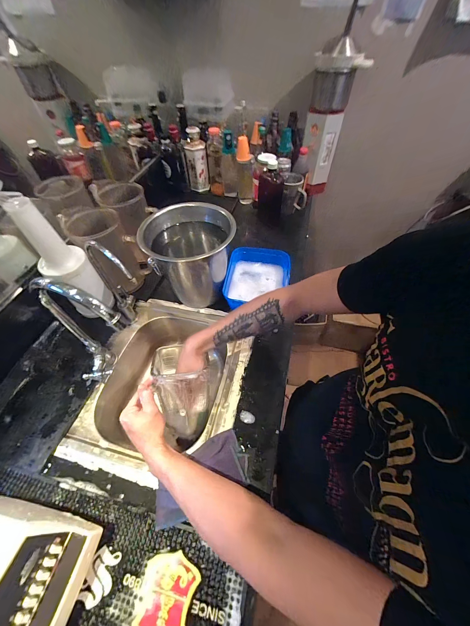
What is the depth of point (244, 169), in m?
0.886
